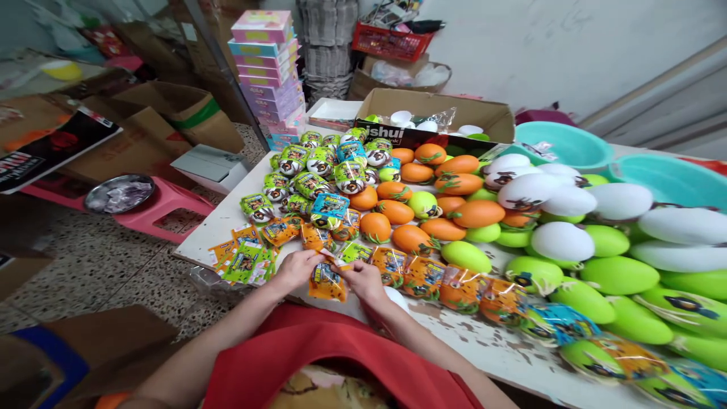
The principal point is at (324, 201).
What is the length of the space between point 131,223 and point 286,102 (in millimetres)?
1067

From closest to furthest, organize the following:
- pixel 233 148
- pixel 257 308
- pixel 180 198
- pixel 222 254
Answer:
1. pixel 257 308
2. pixel 222 254
3. pixel 180 198
4. pixel 233 148

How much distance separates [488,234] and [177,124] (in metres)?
1.772

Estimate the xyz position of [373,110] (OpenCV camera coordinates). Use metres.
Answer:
(0.231, -0.575, 0.839)

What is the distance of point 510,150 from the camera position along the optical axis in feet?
2.102

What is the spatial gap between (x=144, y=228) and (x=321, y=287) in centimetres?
109.4

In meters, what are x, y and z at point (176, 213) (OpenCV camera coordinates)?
(-1.223, 0.135, 1.454)

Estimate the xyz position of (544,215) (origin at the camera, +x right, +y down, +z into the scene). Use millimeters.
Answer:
(616, 53, 494)

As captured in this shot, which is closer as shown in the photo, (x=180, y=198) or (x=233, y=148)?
(x=180, y=198)

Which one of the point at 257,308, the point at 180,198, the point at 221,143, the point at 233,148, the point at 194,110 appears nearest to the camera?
the point at 257,308

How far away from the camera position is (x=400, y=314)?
0.280 meters

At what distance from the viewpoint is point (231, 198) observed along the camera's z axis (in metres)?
0.677

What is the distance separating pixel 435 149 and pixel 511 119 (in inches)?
13.76

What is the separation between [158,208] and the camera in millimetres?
931

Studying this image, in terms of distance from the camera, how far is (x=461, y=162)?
0.564 meters

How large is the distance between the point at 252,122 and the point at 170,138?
0.970 m

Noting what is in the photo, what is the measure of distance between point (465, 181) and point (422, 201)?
0.137m

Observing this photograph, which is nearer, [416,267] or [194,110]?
[416,267]

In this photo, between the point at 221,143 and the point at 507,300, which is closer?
the point at 507,300

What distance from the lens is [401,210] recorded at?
53.1 centimetres

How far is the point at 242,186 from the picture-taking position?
711mm

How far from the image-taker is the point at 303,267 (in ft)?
1.036

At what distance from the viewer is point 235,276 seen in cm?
51.6
